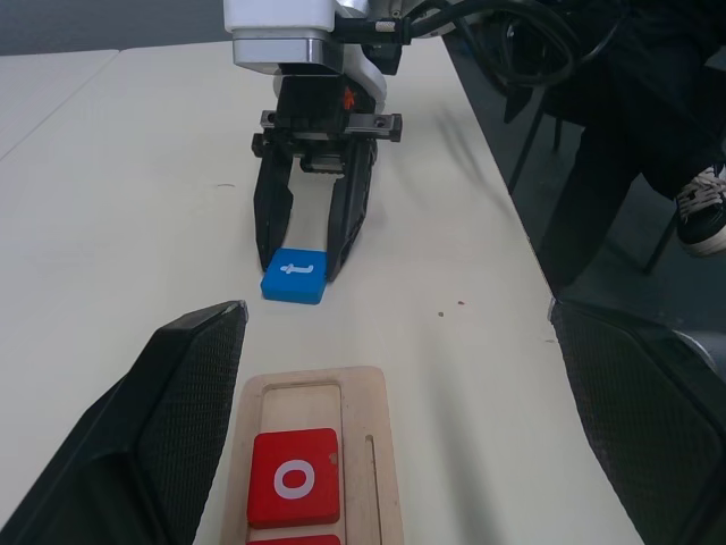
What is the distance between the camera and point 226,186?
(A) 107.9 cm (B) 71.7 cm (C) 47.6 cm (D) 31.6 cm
(D)

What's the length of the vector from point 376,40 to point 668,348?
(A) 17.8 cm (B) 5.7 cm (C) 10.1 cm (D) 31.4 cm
(A)

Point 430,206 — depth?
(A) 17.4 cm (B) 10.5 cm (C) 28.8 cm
(C)

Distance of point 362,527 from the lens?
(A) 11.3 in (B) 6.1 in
(B)

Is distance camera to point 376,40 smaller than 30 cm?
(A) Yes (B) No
(A)

